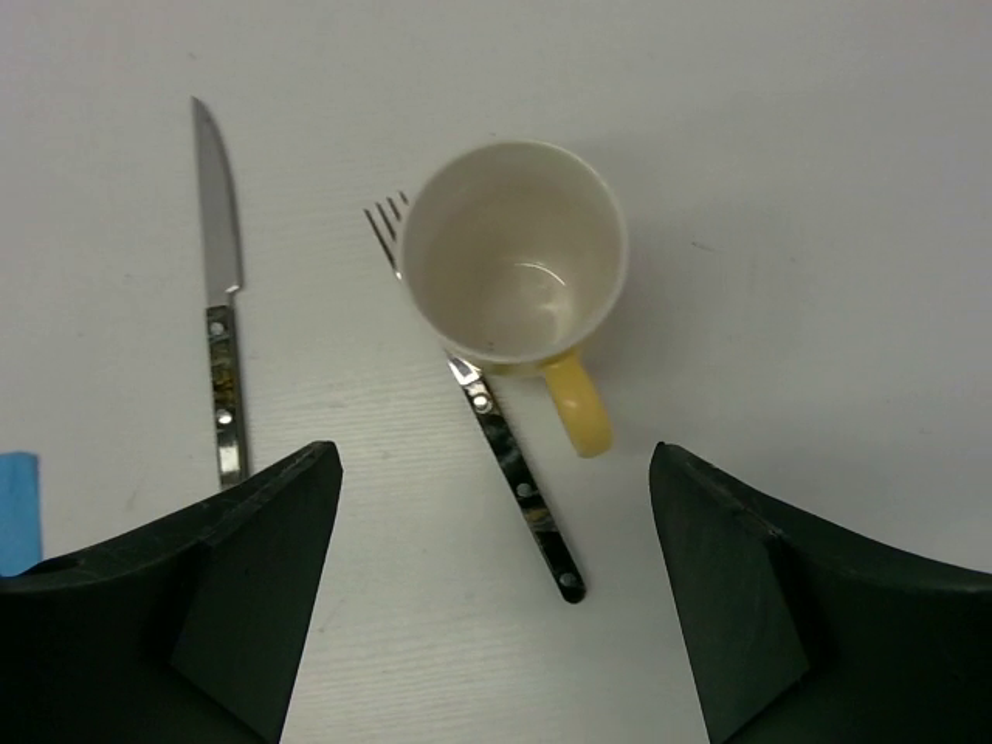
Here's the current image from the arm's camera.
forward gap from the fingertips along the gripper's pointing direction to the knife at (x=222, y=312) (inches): 5.8
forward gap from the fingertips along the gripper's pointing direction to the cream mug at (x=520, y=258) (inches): 6.2
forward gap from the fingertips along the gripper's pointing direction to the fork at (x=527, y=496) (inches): 2.5
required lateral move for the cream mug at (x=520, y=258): right
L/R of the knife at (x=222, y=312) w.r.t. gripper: left
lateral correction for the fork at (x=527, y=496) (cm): right 1.7
